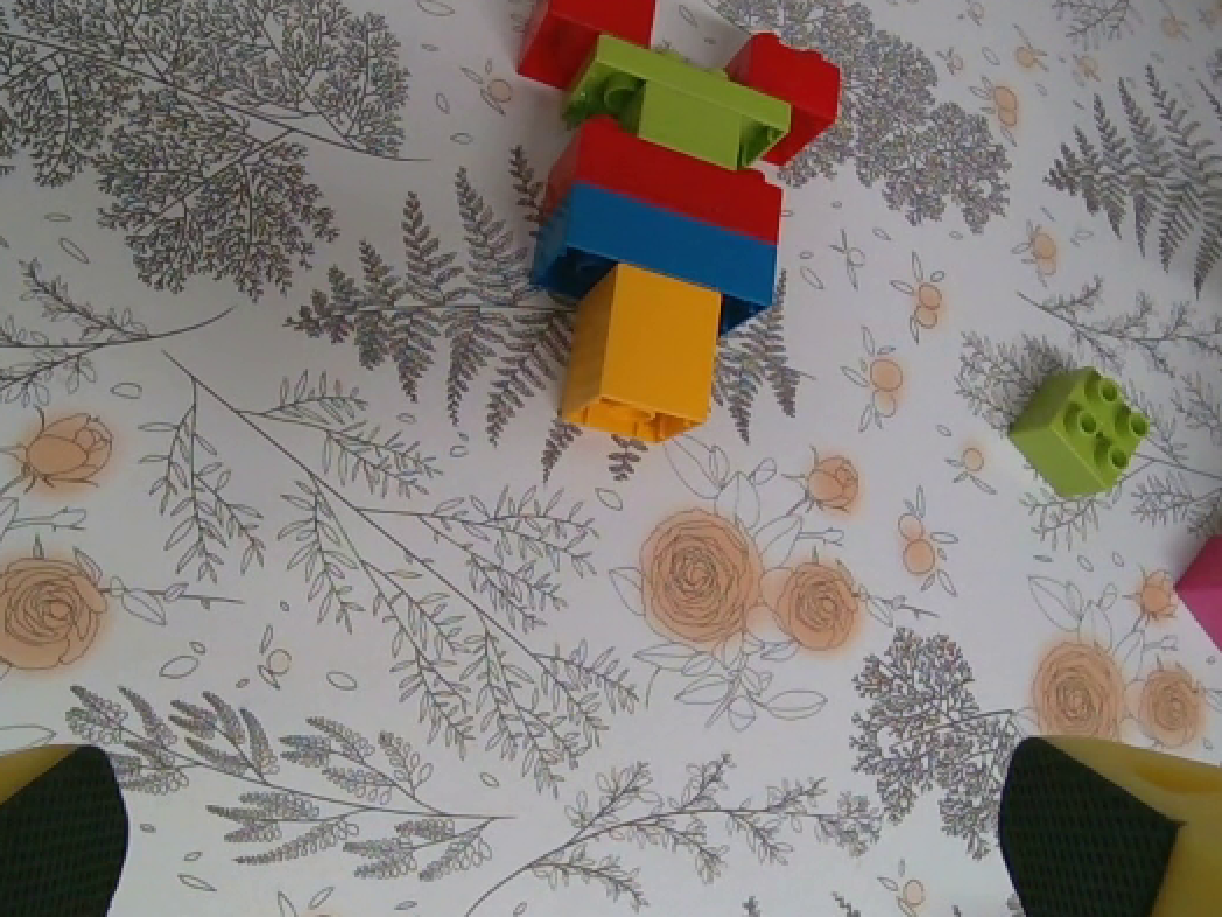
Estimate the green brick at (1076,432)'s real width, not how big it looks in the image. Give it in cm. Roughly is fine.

4

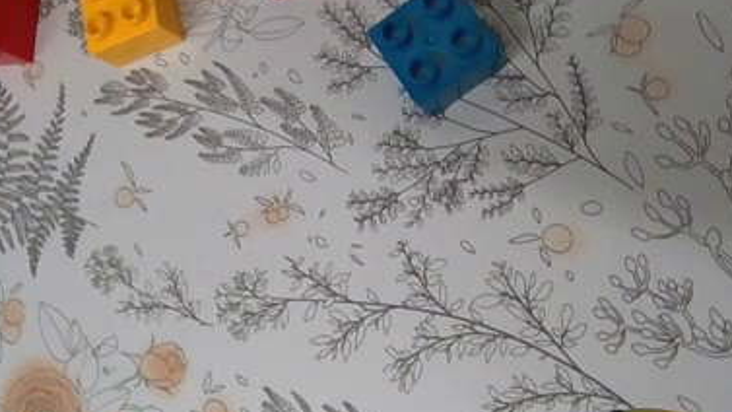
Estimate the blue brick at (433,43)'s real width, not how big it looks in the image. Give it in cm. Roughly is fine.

3

